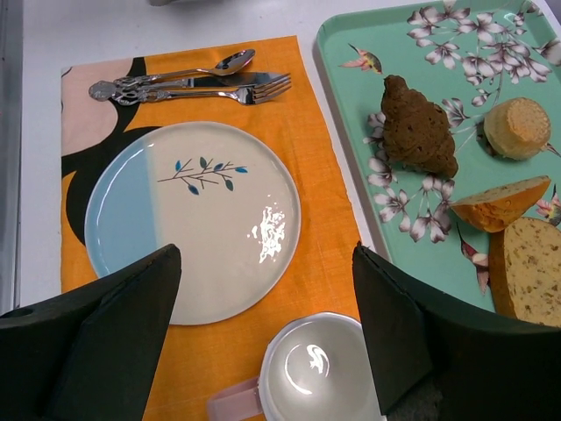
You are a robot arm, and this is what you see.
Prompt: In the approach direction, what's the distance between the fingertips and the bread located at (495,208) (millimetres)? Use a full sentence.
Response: The approach depth from the fingertips to the bread located at (495,208) is about 122 mm.

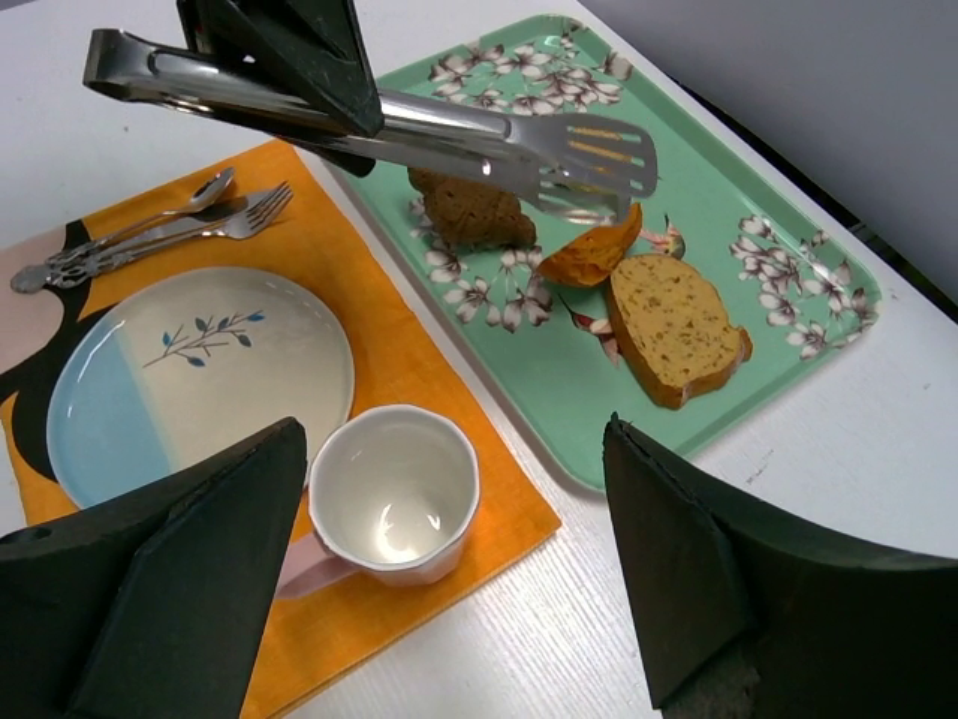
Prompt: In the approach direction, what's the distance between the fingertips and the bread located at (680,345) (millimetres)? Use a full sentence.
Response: The approach depth from the fingertips to the bread located at (680,345) is about 201 mm.

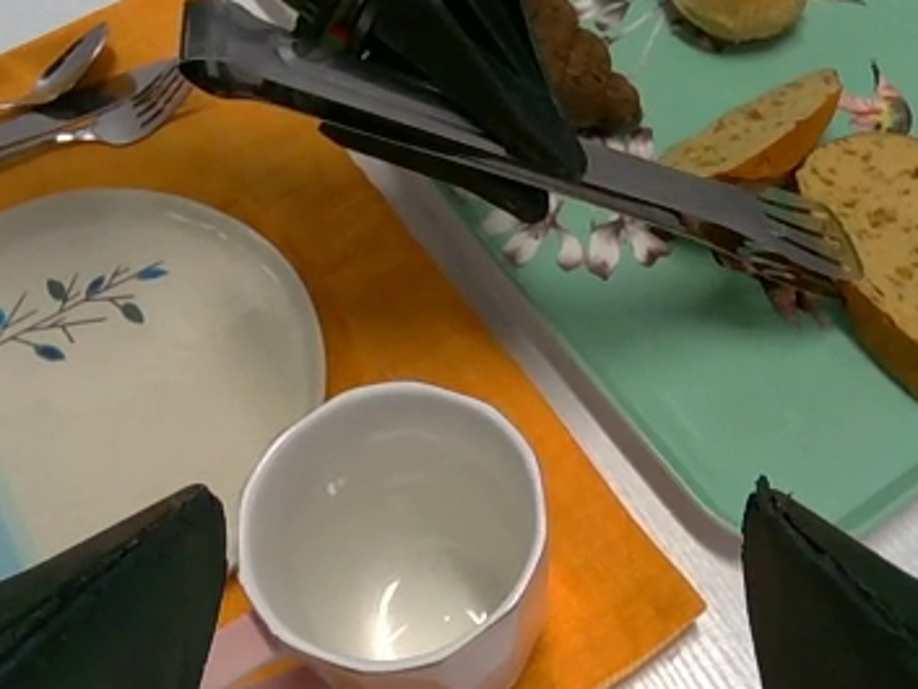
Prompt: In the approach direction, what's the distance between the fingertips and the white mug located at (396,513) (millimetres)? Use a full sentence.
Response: The approach depth from the fingertips to the white mug located at (396,513) is about 103 mm.

